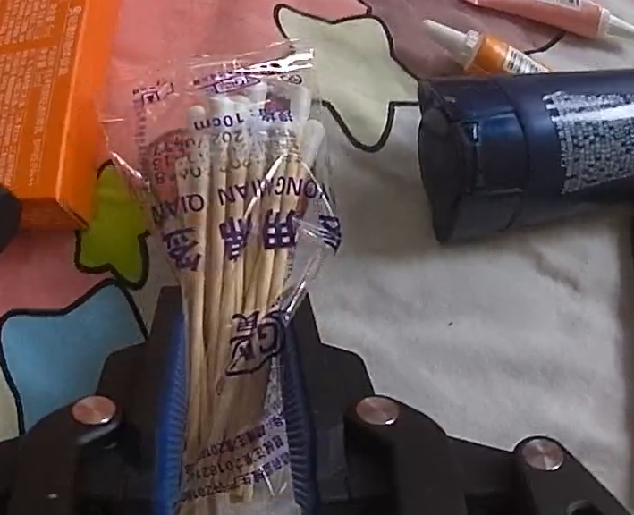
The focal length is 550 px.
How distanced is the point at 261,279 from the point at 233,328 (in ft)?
0.038

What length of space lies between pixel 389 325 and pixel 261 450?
0.048 meters

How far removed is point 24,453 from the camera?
0.066m

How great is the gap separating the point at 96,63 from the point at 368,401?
4.91 inches

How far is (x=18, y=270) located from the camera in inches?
5.50

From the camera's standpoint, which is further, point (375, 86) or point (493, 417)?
point (375, 86)

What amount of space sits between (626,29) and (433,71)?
0.300 ft

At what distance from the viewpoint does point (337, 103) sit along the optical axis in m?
0.162

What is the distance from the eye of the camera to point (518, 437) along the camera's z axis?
0.132 meters

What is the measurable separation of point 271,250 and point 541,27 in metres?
0.146

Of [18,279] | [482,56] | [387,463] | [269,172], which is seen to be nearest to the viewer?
[387,463]

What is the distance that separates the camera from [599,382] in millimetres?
138

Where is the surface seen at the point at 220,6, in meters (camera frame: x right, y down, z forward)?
(-0.032, -0.085, 0.171)

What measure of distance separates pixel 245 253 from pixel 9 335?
0.076 m

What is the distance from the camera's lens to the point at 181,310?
10.6 centimetres

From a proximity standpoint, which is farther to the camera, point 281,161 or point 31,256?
point 31,256

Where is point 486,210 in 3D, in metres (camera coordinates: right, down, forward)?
(0.043, -0.011, 0.134)

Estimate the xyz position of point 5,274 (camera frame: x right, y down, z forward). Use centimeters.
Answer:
(-8.8, 0.7, 13.9)

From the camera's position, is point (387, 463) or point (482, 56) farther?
point (482, 56)

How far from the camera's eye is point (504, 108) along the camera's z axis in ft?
0.424

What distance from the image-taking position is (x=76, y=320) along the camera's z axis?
137 mm

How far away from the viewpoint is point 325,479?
0.240ft

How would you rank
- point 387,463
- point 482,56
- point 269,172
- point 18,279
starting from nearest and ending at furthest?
point 387,463, point 269,172, point 18,279, point 482,56
